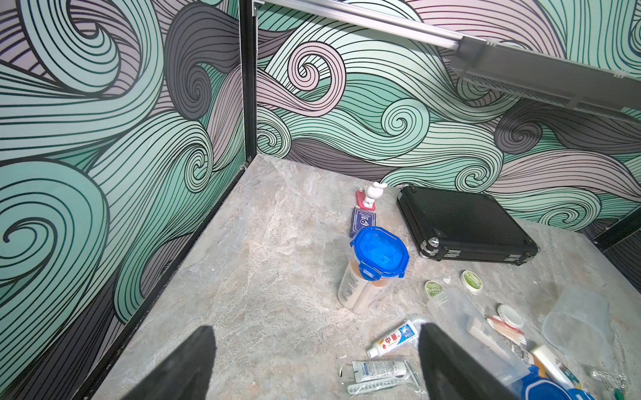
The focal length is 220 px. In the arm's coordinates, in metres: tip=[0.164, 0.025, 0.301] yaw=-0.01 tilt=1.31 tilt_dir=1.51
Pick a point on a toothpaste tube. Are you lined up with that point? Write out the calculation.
Toothpaste tube: pixel (404, 335)
Spot straight below the gripper: below the image
Error right in the image ≈ 0.210 m
Error up in the image ≈ 0.108 m
Image right, in the arm's axes = (cos(yaw), sin(yaw)) = (cos(-0.01), sin(-0.01)) = (1.000, -0.010)
Image up, in the arm's axes = (-sin(yaw), cos(yaw)) = (0.010, 1.000)
Move = error right · image right + error up · image up = 0.210 · (1.000, -0.010) + 0.108 · (0.010, 1.000) = (0.211, 0.106) m
Target = tip + move = (0.164, 0.025) + (0.211, 0.106) = (0.375, 0.131) m
Distance to move = √(0.211² + 0.106²) = 0.236 m
Lined up (within 0.02 m)? 0.236 ≥ 0.02, so no
